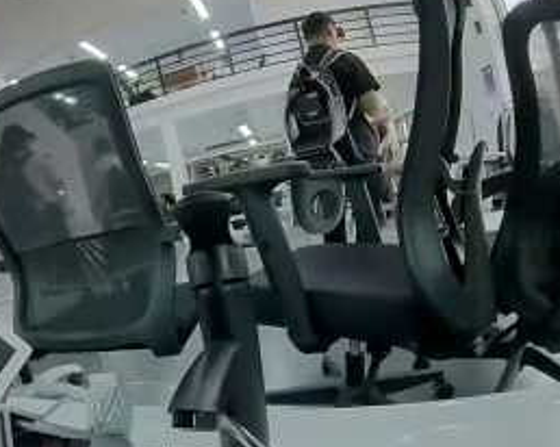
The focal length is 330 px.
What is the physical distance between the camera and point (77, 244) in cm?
64.4

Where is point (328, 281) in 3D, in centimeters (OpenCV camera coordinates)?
(9.9, 11.1, 66.3)

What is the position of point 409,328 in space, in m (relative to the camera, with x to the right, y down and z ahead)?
(0.223, 0.167, 0.545)

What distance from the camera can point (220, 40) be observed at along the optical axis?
5.783m

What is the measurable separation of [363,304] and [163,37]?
6.403 meters

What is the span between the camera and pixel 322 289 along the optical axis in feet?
2.019

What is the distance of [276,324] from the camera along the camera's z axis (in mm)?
634

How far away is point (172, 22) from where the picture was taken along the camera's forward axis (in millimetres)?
5375

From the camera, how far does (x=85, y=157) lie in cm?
56.0

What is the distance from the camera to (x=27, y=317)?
2.038 feet

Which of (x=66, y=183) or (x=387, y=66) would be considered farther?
(x=387, y=66)

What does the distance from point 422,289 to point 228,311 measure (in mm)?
392

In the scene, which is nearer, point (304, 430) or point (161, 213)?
point (304, 430)

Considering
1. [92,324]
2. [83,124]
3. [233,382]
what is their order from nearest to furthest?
[233,382] → [83,124] → [92,324]

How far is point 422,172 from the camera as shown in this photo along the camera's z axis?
0.528 m

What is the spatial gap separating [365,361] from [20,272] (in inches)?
36.97

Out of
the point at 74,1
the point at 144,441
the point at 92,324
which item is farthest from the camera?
the point at 74,1

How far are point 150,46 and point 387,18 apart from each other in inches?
161.44

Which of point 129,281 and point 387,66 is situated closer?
point 129,281

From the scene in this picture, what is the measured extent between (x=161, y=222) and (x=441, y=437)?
23.26 inches

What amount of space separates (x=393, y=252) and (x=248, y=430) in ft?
2.301

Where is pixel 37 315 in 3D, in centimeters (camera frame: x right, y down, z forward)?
(-58.4, 21.4, 62.7)

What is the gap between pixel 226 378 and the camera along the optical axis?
0.163 meters
